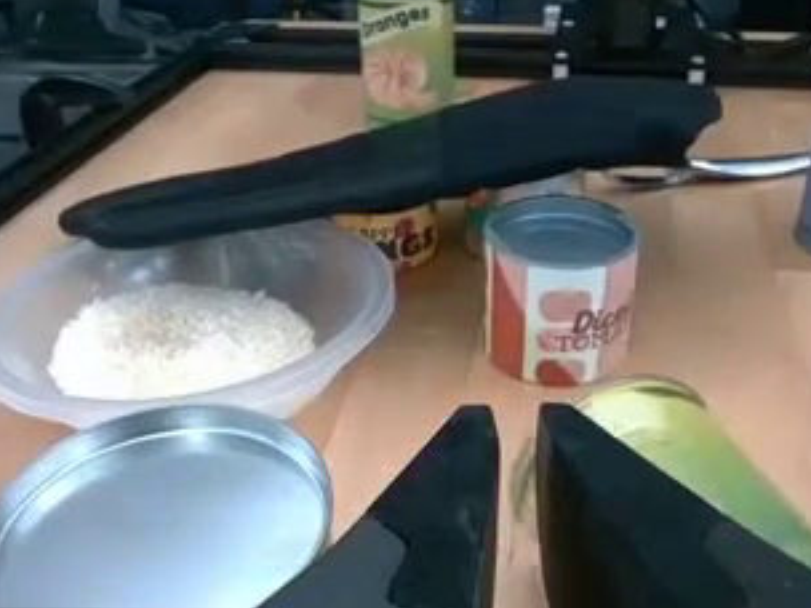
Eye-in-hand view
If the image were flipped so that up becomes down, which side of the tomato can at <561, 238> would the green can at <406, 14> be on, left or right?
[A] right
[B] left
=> B
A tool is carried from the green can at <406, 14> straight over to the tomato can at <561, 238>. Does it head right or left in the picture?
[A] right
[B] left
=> A
